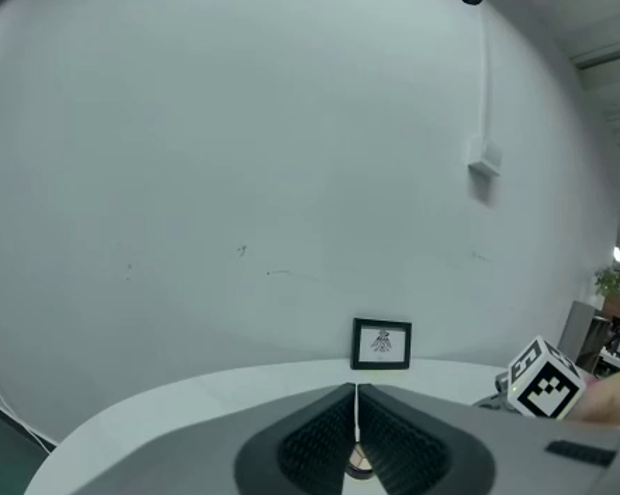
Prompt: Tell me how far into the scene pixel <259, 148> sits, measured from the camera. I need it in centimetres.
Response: 40.9 cm

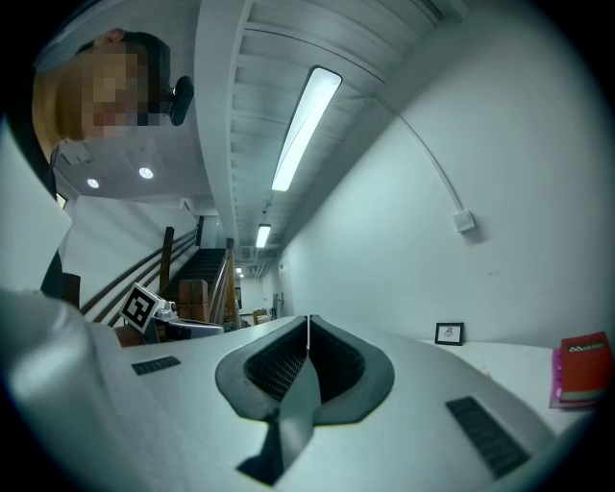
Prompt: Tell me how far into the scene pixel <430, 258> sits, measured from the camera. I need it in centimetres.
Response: 65.7 cm

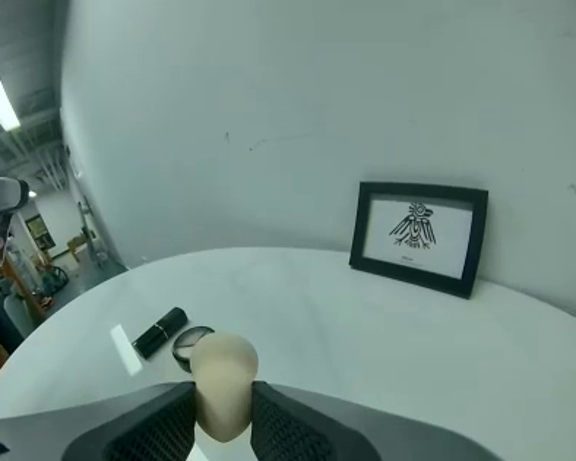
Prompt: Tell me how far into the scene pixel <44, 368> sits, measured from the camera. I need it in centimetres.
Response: 14.2 cm

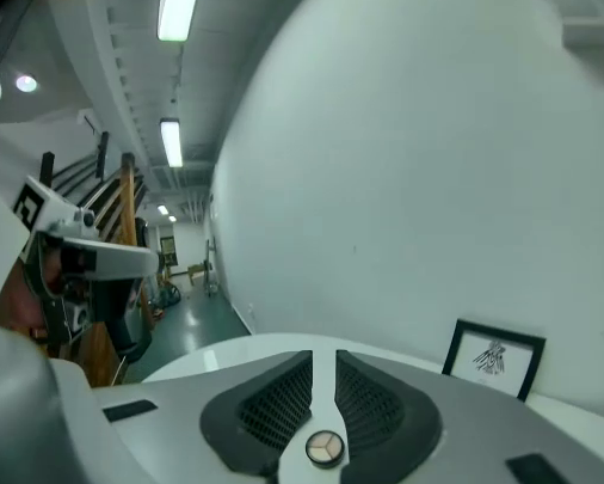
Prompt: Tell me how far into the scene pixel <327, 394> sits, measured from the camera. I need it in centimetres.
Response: 23.8 cm

